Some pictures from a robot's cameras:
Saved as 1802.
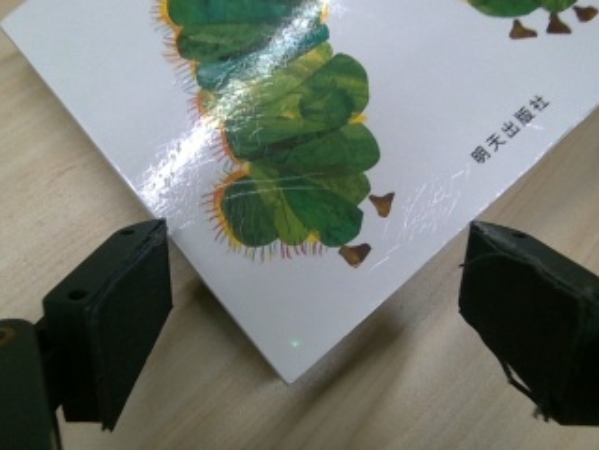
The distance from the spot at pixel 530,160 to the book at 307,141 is 0.063m.
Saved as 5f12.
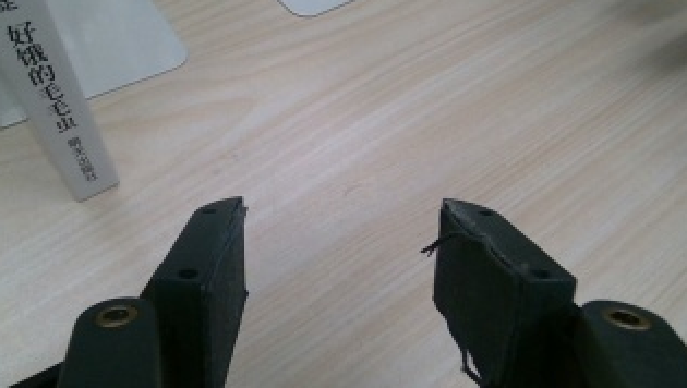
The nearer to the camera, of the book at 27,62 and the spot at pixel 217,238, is the spot at pixel 217,238.
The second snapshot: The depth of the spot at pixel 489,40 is 0.256m.
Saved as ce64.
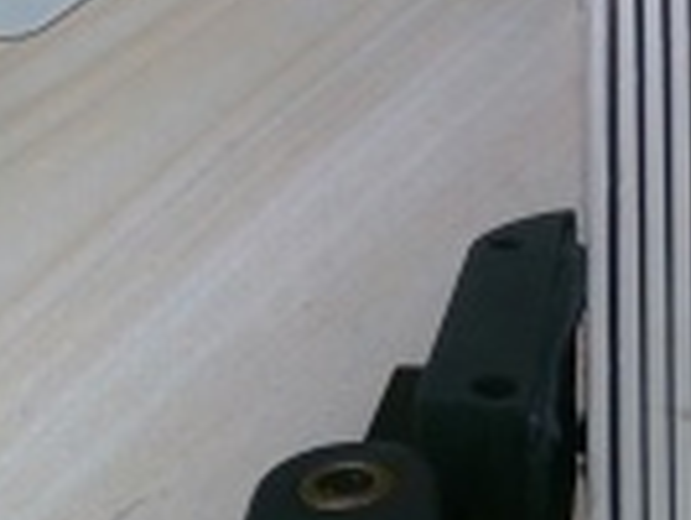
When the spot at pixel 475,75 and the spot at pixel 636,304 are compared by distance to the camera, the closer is the spot at pixel 636,304.
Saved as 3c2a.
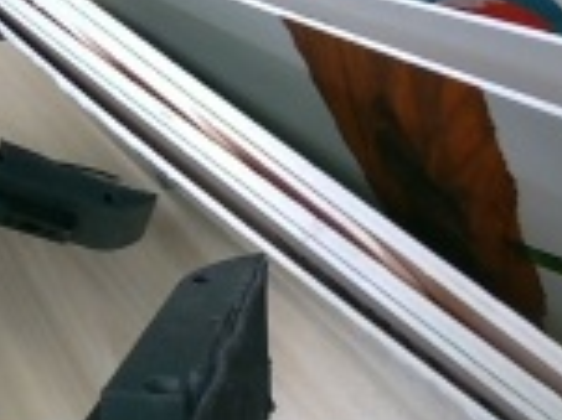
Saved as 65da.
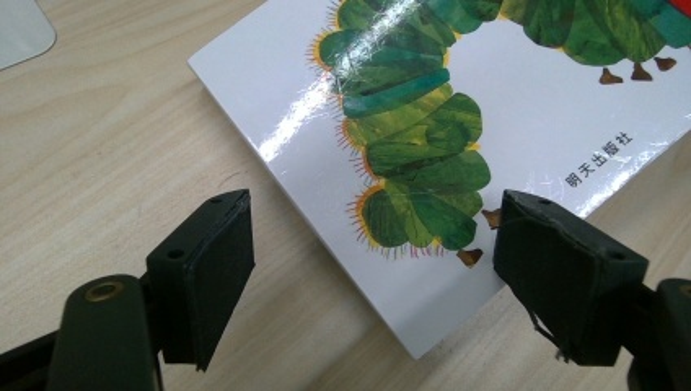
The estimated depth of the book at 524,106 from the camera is 0.127m.
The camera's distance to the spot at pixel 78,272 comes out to 0.115m.
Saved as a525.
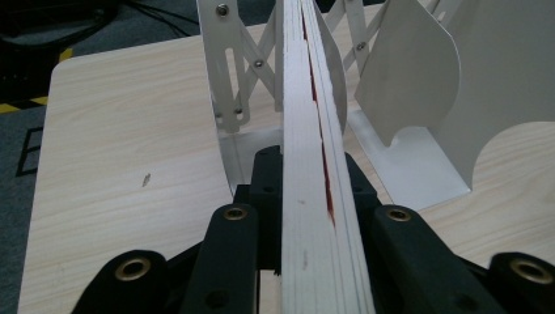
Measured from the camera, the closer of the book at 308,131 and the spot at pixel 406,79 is the book at 308,131.
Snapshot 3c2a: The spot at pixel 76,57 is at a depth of 0.173m.
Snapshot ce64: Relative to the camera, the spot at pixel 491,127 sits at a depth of 0.225m.
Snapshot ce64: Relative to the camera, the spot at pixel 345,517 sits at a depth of 0.071m.
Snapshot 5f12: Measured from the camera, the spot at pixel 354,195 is 0.188m away.
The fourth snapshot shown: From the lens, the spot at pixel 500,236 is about 0.142m away.
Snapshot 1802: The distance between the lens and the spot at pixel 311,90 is 0.118m.
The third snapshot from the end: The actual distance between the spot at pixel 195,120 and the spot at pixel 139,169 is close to 0.154m.
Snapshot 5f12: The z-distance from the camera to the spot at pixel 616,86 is 0.253m.
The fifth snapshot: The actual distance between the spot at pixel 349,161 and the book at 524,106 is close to 0.066m.
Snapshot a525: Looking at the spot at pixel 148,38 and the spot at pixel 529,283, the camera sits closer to the spot at pixel 529,283.
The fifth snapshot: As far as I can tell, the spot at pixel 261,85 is 0.131m from the camera.
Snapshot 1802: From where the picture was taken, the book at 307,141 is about 0.115m away.
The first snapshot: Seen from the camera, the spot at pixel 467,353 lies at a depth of 0.120m.
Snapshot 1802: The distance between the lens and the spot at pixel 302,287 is 0.107m.
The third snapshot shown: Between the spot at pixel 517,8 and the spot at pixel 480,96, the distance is 0.024m.
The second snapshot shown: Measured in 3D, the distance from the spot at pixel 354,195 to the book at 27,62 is 0.117m.
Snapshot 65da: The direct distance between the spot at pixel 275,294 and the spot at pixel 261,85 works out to 0.075m.
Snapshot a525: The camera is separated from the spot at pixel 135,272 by 0.061m.
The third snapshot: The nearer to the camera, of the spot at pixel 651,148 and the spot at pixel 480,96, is the spot at pixel 651,148.
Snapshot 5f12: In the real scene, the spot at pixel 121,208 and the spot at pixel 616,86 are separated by 0.242m, point to point.
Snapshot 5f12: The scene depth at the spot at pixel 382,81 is 0.226m.
